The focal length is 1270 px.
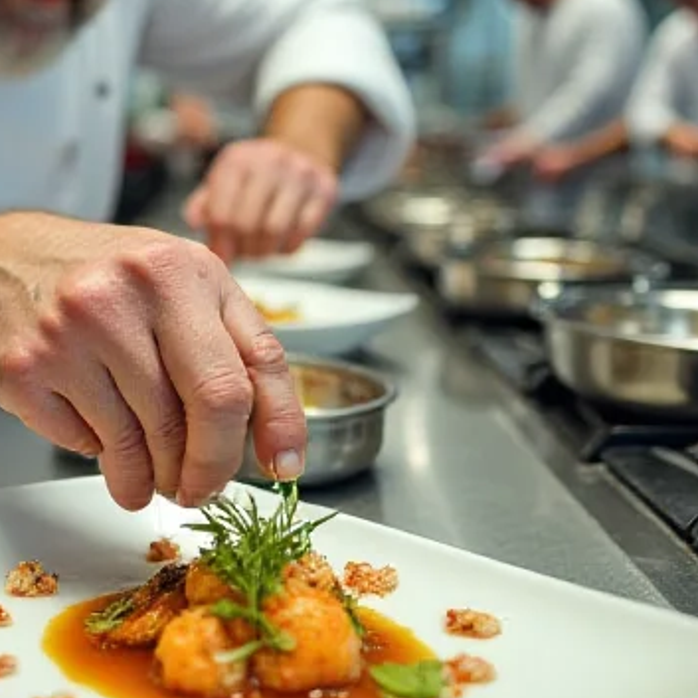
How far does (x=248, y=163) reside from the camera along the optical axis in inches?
59.5

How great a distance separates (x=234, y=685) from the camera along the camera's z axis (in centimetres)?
68

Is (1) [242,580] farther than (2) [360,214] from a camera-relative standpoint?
No

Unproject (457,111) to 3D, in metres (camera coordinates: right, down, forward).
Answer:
(0.93, -2.04, 10.92)

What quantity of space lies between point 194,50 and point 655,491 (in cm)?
125

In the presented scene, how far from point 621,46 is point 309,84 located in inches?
163

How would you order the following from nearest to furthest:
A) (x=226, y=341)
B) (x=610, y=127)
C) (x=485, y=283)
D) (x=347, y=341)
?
(x=226, y=341)
(x=347, y=341)
(x=485, y=283)
(x=610, y=127)

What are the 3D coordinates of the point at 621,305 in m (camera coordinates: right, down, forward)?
(0.32, -0.05, 1.54)

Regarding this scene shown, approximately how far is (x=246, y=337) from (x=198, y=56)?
4.42 ft

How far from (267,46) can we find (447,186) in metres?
2.09

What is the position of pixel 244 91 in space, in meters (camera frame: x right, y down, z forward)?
(-0.18, -0.45, 2.18)

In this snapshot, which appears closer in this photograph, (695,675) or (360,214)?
(695,675)

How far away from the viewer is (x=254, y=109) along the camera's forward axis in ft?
6.82

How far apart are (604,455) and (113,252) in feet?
1.81

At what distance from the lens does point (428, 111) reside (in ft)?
27.7

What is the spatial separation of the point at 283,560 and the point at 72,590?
15cm

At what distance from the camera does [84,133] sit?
5.48ft

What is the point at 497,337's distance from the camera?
171 centimetres

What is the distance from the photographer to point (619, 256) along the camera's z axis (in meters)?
2.03

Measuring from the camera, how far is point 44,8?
134 cm

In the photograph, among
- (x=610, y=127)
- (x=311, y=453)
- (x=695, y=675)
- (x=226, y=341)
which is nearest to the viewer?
(x=695, y=675)

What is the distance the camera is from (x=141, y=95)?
5.51 metres

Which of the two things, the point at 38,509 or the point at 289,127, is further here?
the point at 289,127
